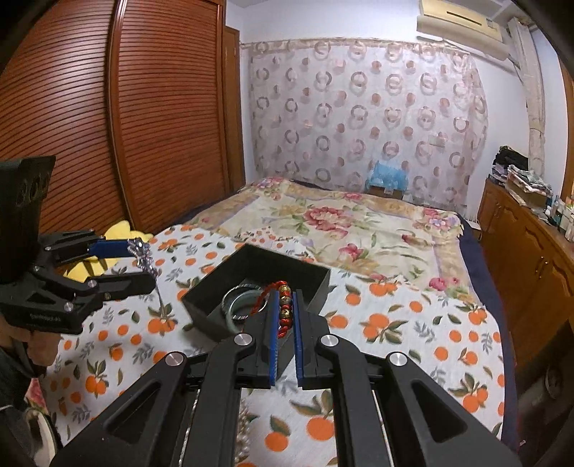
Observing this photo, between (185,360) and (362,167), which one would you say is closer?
(185,360)

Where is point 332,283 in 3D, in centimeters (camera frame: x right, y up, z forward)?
(6.8, -6.0, 31.4)

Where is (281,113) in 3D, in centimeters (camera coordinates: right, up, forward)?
(-4.4, 126.3, 191.4)

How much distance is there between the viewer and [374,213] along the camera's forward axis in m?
1.160

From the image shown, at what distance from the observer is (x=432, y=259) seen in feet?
2.589

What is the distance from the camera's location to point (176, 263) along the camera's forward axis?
1.199 feet

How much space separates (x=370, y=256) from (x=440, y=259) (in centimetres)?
33.8

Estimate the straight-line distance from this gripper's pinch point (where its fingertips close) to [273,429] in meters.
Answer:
0.139

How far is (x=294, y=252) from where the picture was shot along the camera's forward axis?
729mm

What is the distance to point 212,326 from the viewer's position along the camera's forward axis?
20.9 cm

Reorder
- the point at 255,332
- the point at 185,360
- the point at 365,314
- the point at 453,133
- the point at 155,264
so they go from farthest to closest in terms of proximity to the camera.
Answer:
the point at 453,133, the point at 155,264, the point at 365,314, the point at 255,332, the point at 185,360

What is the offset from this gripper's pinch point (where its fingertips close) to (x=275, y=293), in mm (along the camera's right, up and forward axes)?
(-6, 10, -15)

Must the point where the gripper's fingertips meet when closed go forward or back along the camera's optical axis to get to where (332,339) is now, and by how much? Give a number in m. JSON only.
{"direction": "back", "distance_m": 0.052}

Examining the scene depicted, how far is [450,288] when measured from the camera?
634 mm

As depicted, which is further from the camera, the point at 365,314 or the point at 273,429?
the point at 365,314

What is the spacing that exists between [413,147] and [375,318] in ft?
6.248

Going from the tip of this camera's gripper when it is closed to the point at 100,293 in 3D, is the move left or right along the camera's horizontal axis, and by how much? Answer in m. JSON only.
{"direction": "left", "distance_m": 0.121}

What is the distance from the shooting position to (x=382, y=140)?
1686 mm

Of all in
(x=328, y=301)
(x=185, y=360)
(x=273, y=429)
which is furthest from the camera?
(x=328, y=301)

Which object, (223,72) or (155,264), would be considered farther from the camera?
(223,72)

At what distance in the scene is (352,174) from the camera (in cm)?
195.9

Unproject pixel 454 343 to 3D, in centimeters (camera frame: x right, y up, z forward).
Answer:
(21.7, -13.0, 20.0)

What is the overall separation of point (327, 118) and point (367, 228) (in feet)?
4.289

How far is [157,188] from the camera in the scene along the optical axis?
0.908 meters

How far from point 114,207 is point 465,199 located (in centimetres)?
250.5

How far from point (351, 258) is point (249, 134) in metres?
1.918

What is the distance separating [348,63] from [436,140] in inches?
40.18
